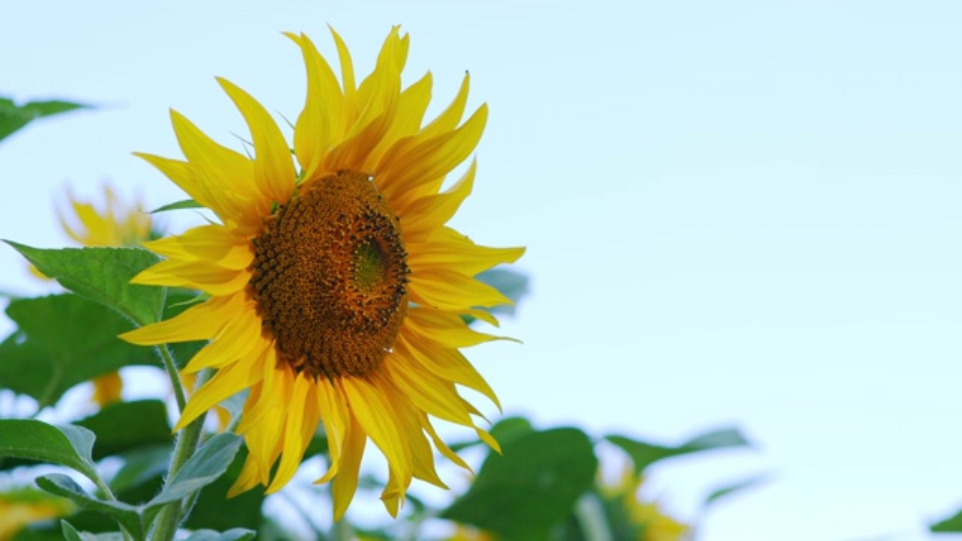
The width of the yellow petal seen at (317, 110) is 0.020 m.
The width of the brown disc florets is 0.104 m.
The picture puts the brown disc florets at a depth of 0.999 m.
